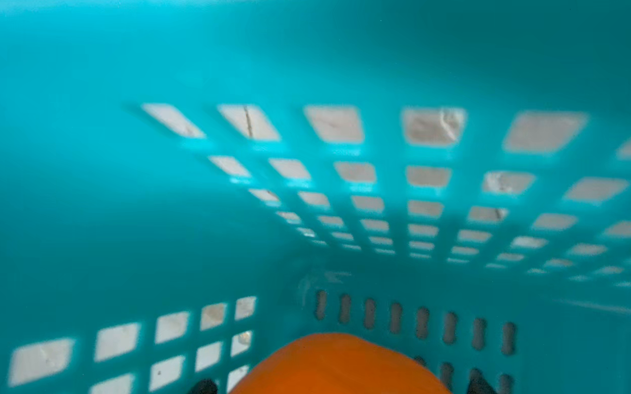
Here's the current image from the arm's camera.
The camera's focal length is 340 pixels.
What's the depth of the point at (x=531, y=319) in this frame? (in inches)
4.5 inches
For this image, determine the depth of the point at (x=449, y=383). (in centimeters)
12.2 centimeters
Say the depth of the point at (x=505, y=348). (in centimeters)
11.8 centimeters
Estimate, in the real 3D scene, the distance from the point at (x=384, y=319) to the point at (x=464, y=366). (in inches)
1.3 inches
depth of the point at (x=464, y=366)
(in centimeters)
11.9 centimeters
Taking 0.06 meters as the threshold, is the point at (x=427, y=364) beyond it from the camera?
Yes
